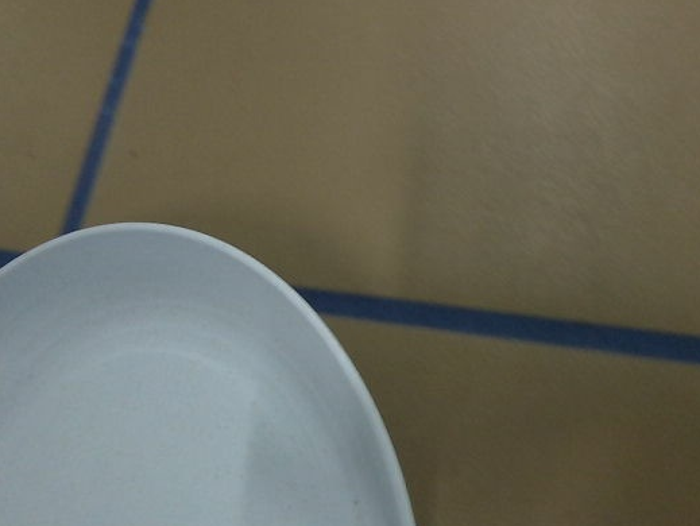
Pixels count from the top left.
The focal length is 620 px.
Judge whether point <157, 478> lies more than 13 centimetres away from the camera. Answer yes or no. Yes
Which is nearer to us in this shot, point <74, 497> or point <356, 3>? Point <74, 497>
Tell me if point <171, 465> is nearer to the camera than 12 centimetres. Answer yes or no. No
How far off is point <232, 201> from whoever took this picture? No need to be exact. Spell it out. Twenty-seven centimetres
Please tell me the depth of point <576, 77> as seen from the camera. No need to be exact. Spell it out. Twenty-six centimetres
